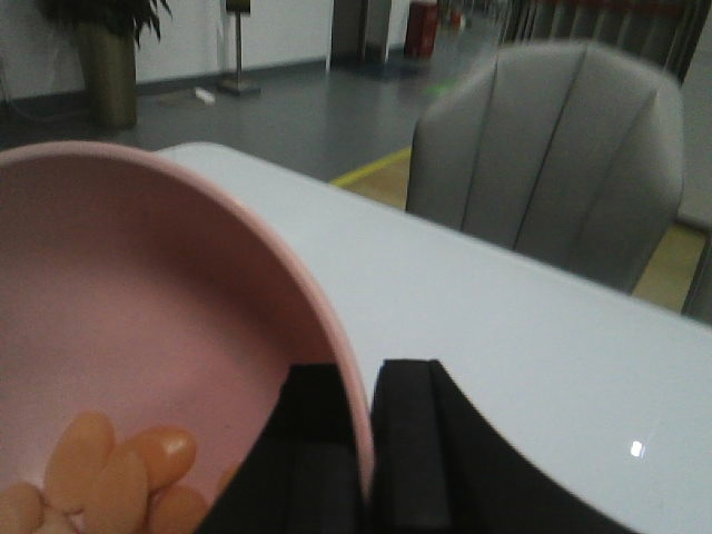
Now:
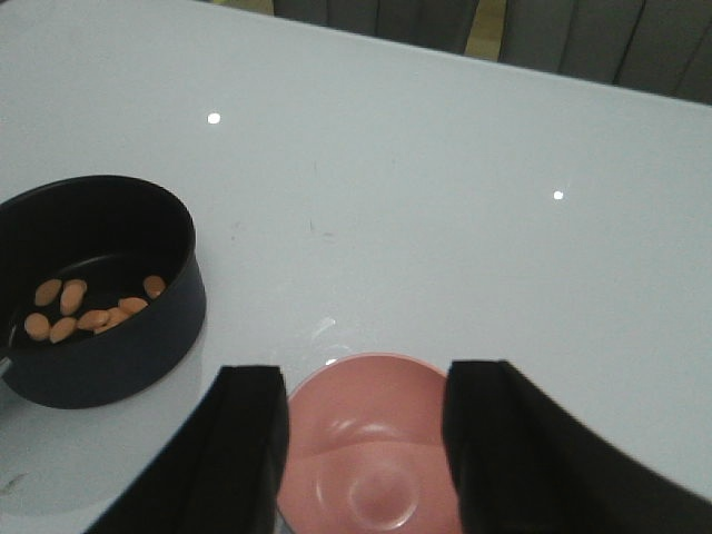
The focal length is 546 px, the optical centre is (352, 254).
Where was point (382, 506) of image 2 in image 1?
out of view
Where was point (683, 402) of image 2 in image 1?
out of view
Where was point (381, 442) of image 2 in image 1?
out of view
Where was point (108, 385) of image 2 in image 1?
out of view
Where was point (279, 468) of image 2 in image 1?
on the gripper
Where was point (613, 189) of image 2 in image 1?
out of view
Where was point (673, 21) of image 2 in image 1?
out of view
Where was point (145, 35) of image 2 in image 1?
[289, 209]
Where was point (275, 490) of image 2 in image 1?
on the gripper
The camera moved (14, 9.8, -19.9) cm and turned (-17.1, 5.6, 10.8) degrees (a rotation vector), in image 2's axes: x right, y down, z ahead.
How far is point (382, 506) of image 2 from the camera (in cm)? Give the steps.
Match in image 1: out of view, so can't triangulate
Depth ≈ 34.5 cm
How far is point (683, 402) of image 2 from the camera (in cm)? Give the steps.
Match in image 1: out of view, so can't triangulate
Depth ≈ 41.6 cm
